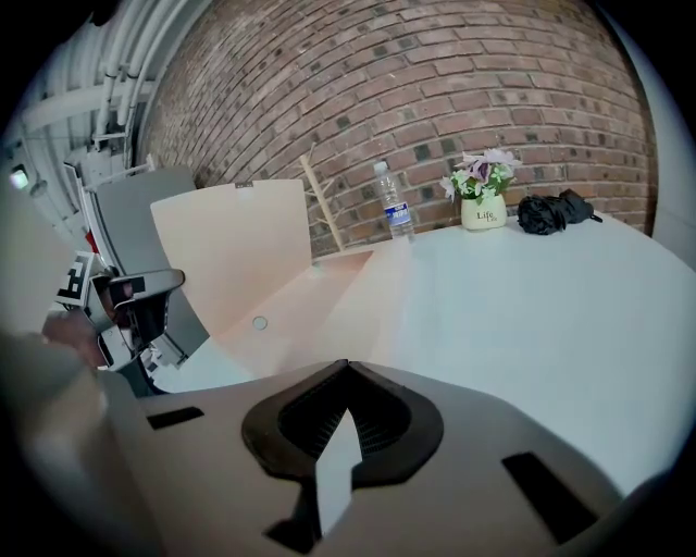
[request] Range to the point at [412, 140]?
a. 614mm
b. 1031mm
c. 365mm
[reply] c. 365mm
[request] what depth is the point at [455, 334] at
a. 82mm
b. 171mm
c. 356mm
[reply] b. 171mm
[request] What's the distance to the point at [483, 382] from the camera position?
a. 951mm
b. 466mm
c. 112mm
d. 228mm
[reply] c. 112mm
[request] I'd like the distance from the camera to the point at [432, 302].
a. 118mm
b. 61mm
c. 433mm
d. 225mm
[reply] d. 225mm
[request] How much more depth does the point at [359, 222] have than the point at [489, 211]?
a. 117mm
b. 171mm
c. 249mm
[reply] c. 249mm
[request] How far is the point at [256, 143] from me, looking through this camera?
a. 235mm
b. 487mm
c. 113mm
[reply] b. 487mm
